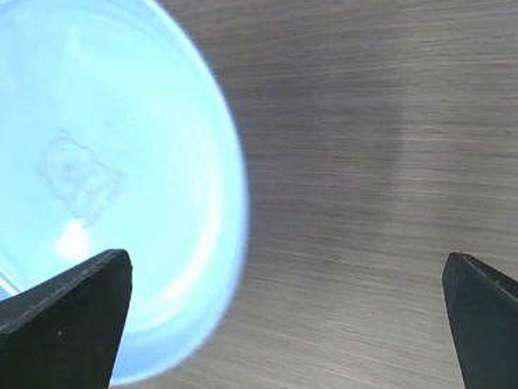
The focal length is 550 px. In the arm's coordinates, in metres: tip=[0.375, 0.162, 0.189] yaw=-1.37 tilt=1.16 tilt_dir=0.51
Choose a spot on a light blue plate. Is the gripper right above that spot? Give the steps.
Light blue plate: at (78, 116)
Going straight down, the gripper lands at: (476, 282)
Offset right in the image ~ -0.133 m
Offset up in the image ~ 0.073 m
Image right, in the arm's axes = (cos(yaw), sin(yaw)) = (cos(-1.37), sin(-1.37)) = (0.199, -0.980)
Image up, in the arm's axes = (-sin(yaw), cos(yaw)) = (0.980, 0.199)
Move = offset right * image right + offset up * image up = -0.133 * (0.199, -0.980) + 0.073 * (0.980, 0.199) = (0.045, 0.145) m
Target = tip + move = (0.375, 0.162) + (0.045, 0.145) = (0.420, 0.307) m
Length of the move = sqrt(0.045**2 + 0.145**2) = 0.152 m
Lined up (within 0.02 m)? 0.152 >= 0.02, so no
